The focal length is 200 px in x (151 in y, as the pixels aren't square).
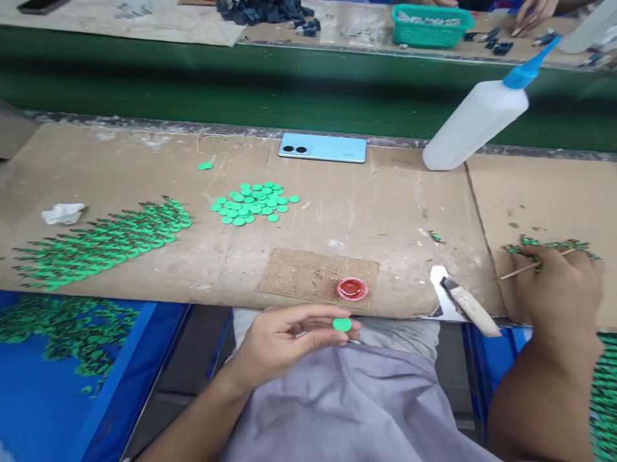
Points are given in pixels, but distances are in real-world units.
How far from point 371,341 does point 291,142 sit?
51.6cm

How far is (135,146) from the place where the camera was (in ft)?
1.303

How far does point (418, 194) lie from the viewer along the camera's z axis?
0.352 metres

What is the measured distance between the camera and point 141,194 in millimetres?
366

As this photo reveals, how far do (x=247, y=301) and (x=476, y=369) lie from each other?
0.553m

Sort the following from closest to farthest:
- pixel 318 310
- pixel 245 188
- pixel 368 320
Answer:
pixel 318 310 → pixel 245 188 → pixel 368 320

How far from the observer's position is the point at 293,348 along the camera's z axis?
0.192 metres

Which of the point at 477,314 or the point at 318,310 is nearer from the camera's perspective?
the point at 318,310

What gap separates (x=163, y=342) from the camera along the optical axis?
0.449m

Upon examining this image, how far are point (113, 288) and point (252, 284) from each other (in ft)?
0.659

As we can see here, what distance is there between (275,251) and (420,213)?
0.255m

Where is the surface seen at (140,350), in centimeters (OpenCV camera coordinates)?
(-30.2, 28.7, 38.8)

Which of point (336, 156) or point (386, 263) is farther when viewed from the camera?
point (336, 156)

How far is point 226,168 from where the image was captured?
37.7 cm

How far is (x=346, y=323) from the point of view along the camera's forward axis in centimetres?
19.8

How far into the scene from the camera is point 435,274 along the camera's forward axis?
29.7cm

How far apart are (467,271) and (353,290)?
18.2 cm

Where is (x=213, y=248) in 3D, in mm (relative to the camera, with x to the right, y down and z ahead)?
(-144, 35, 323)

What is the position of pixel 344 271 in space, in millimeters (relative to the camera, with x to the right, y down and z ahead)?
(55, 80, 299)

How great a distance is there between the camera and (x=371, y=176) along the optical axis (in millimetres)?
369

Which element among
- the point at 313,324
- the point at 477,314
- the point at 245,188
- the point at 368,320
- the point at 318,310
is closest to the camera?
the point at 318,310

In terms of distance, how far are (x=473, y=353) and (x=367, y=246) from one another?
459 mm

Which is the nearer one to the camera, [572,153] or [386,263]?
[386,263]
